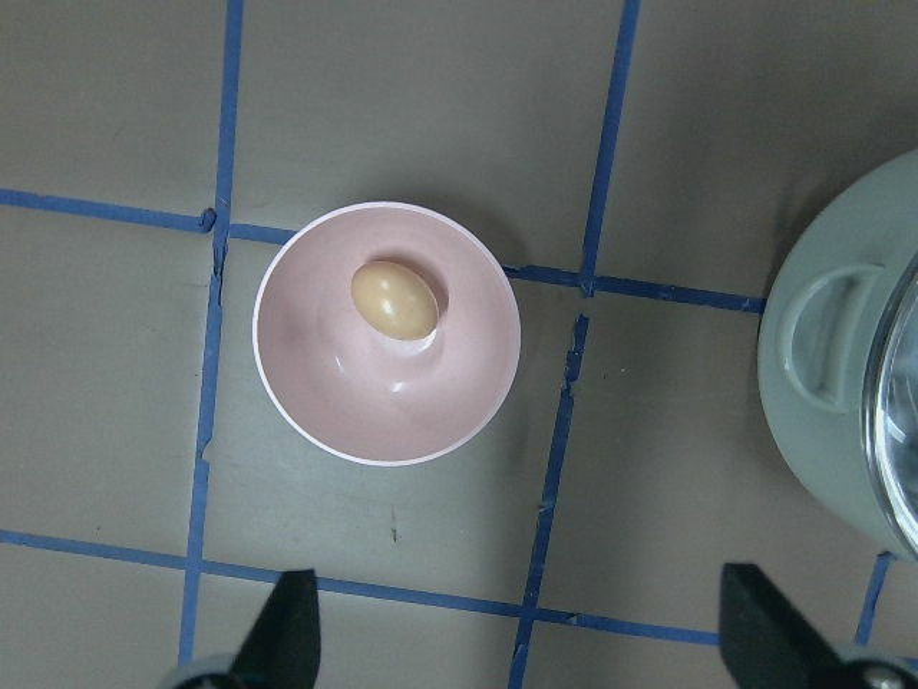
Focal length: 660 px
Say whether the egg at pixel (x=393, y=297) is less than 54 centimetres from the pincer tips.
A: No
B: Yes
B: Yes
Forward distance along the gripper's axis, fingertips to the pink bowl at pixel (x=383, y=401)?
A: 7 centimetres
B: 27 centimetres
C: 11 centimetres
D: 17 centimetres
B: 27 centimetres
Where does the pink bowl at pixel (x=383, y=401) sit laterally compared with the fingertips?
A: right by 6 centimetres
B: left by 6 centimetres
B: left by 6 centimetres
How big is the gap between the gripper tips and the lid at pixel (x=891, y=460)?
A: 37 centimetres
B: 15 centimetres
C: 24 centimetres
C: 24 centimetres
